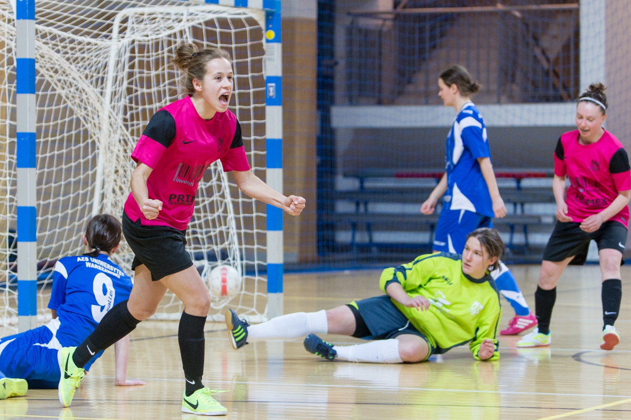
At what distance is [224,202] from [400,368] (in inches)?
246

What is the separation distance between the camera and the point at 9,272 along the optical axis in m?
9.14

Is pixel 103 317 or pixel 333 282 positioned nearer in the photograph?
pixel 103 317

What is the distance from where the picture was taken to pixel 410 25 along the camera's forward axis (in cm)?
2365

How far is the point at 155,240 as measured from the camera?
232 inches

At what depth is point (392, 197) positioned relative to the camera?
22.2 m

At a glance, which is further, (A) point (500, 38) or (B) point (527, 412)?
(A) point (500, 38)

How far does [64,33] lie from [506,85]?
12346mm

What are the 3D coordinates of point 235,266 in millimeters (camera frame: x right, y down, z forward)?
(-647, 456, 13631)

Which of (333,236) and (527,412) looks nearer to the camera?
(527,412)

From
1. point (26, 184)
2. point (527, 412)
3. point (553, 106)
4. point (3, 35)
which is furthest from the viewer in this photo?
point (553, 106)

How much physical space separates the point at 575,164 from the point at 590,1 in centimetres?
1138

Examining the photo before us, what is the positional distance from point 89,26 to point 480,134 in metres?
4.31

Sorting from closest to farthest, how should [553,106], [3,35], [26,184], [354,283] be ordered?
[26,184]
[3,35]
[354,283]
[553,106]

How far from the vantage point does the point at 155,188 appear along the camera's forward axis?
599cm

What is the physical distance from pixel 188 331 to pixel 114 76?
6.38 meters

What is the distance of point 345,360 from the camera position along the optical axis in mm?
8430

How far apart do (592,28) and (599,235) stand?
1142cm

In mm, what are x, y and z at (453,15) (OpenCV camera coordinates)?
(1968, -2781, 24001)

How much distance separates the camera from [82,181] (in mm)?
15227

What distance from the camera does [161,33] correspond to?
11.9 metres

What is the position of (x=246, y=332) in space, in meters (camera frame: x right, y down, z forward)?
(-0.33, 0.58, 7.98)

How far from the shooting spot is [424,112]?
2198 cm
